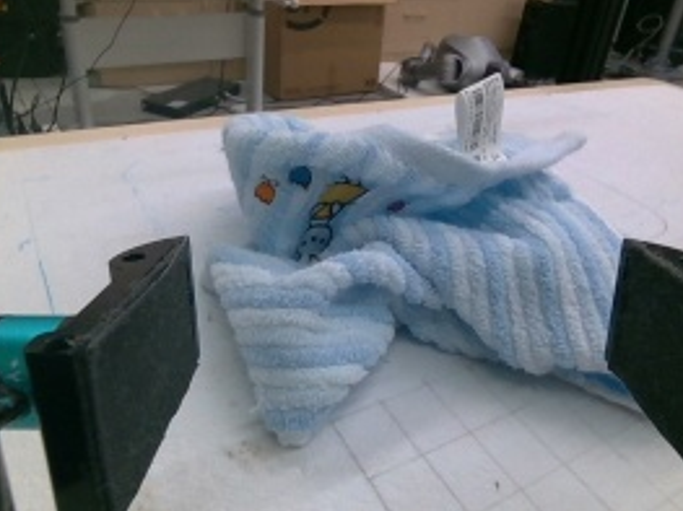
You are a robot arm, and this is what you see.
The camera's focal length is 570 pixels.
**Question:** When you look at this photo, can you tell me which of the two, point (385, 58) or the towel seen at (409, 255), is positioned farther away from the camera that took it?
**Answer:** point (385, 58)

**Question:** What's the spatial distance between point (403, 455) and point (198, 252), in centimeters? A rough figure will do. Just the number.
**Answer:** 14

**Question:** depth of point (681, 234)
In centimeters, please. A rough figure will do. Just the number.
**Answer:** 32

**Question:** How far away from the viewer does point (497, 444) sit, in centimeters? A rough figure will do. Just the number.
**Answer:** 18

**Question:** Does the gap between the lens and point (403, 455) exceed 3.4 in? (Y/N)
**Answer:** Y

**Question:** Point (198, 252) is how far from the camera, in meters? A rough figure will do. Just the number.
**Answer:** 0.26

